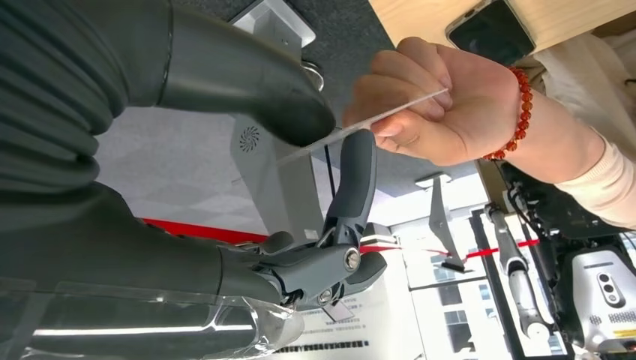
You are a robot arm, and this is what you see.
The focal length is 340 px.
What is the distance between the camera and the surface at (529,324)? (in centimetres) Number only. 150.1
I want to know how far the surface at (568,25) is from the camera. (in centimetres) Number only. 41.8
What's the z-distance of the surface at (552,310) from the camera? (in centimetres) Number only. 155.7
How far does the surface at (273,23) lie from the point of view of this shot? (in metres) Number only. 1.208
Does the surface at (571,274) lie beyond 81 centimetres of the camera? Yep
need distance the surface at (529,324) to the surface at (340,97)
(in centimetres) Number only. 141.8
